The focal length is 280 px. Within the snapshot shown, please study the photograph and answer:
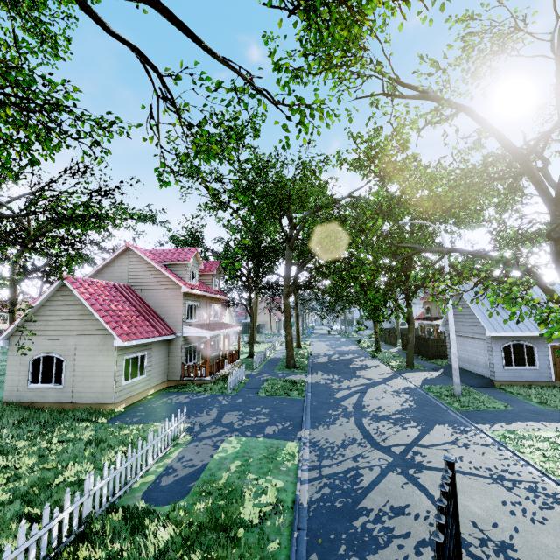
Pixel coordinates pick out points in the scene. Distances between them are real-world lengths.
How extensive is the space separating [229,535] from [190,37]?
10.0 m

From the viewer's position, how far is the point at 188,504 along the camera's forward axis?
22.8ft

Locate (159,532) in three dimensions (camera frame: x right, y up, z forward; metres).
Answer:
(-2.43, -5.09, 5.64)

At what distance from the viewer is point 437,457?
30.0 ft

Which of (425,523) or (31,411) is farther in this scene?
(31,411)

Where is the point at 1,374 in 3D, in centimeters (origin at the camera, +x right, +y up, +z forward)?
(-2216, -755, 2227)

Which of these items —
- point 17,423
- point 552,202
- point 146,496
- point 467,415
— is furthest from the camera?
point 467,415

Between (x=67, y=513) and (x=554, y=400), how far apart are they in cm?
2001

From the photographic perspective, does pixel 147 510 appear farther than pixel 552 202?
No

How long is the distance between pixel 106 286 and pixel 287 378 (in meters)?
13.4

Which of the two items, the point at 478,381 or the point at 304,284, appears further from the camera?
the point at 304,284

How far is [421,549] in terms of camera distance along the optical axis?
558cm

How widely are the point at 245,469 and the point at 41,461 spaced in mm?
6107

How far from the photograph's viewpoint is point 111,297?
52.3 feet

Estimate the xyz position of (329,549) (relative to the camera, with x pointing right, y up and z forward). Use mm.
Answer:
(990, -5408, 5609)

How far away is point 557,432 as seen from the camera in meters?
10.6

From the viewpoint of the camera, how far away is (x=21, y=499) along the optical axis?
717cm

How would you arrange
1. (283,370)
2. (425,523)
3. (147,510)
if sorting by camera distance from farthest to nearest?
(283,370) > (147,510) > (425,523)

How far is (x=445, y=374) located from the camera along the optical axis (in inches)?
813

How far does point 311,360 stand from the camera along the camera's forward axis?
2884 cm

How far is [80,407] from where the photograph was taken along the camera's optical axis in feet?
44.4

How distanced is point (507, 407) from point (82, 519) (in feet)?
55.6

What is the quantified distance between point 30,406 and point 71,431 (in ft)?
17.0
